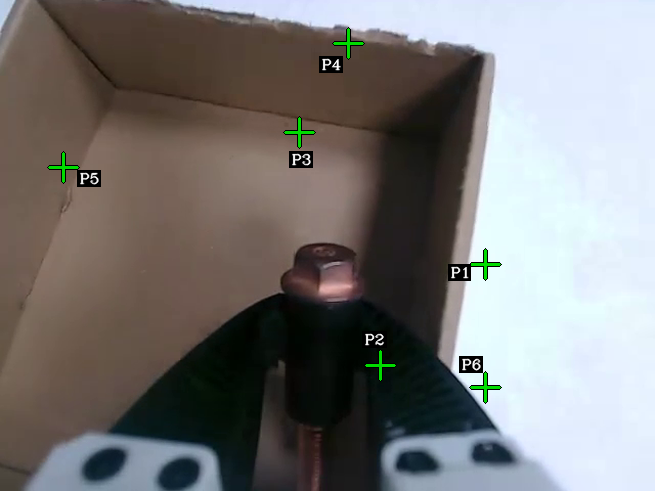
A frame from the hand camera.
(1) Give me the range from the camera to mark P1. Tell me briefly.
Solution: Somewhere near 18.5 centimetres.
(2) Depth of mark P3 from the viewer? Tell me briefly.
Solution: Estimated at 20.7 centimetres.
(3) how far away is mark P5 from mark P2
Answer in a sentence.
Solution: It comes to 16.6 centimetres.
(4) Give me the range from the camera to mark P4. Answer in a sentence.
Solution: Its depth is about 16.0 centimetres.
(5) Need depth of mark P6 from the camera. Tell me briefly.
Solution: 17.1 centimetres.
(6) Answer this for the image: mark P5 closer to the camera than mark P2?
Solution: No.
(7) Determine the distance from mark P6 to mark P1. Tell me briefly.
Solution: Looks like 4.7 centimetres.
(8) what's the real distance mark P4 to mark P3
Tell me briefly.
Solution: Straight line: 5.5 centimetres.
